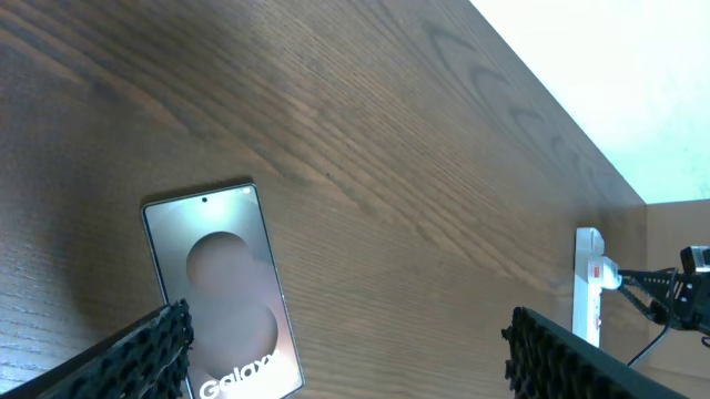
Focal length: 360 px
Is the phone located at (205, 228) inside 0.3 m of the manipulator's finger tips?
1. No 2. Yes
2
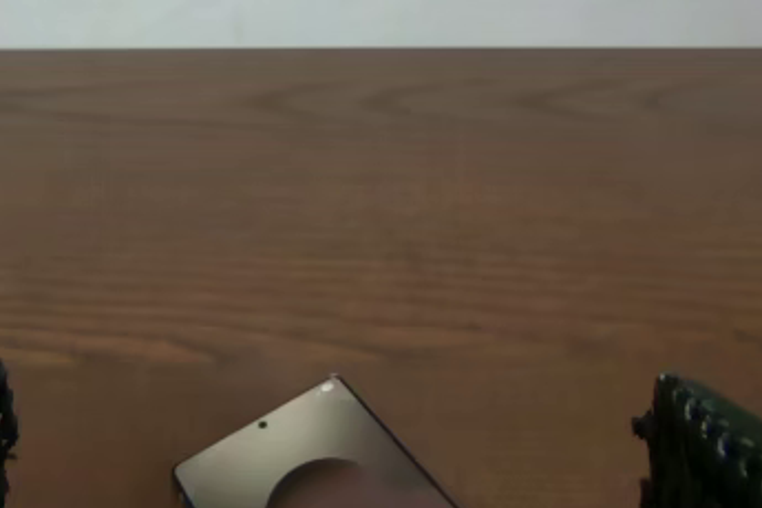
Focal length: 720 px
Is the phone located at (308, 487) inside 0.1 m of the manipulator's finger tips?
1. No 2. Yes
1
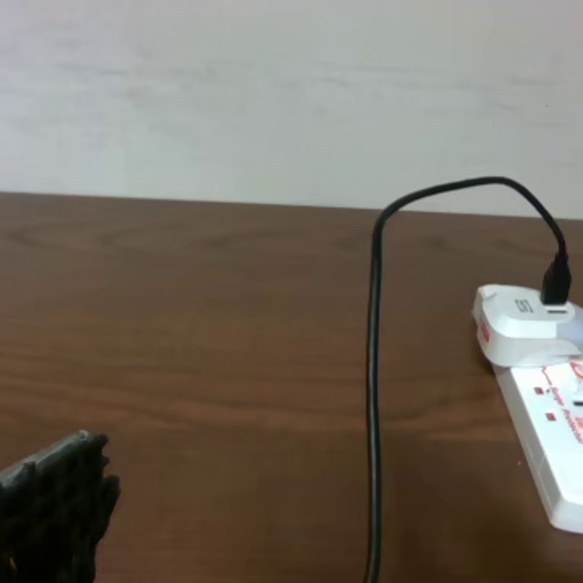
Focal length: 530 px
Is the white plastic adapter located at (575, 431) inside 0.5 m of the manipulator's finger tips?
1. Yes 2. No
1
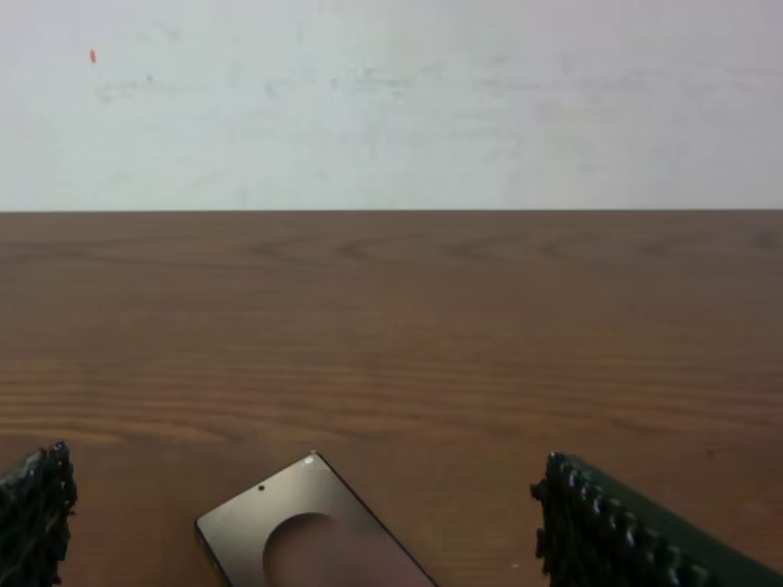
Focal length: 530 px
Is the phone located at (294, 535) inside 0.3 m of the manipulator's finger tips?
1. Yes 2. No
1
